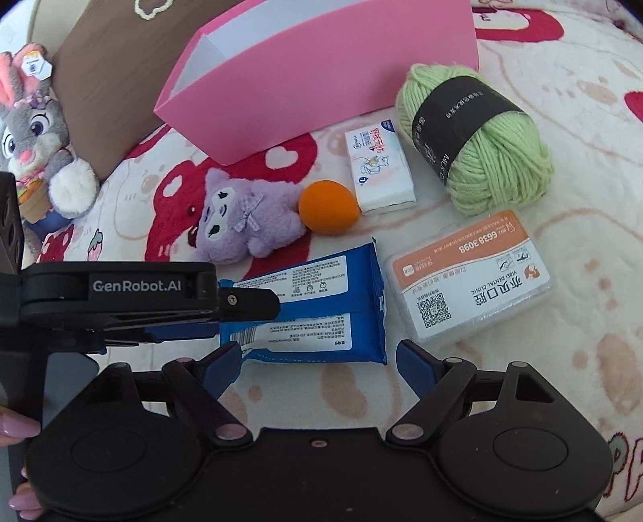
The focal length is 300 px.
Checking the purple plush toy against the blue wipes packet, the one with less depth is the blue wipes packet.
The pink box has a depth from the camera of 20 cm.
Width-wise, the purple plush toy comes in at 6 cm.
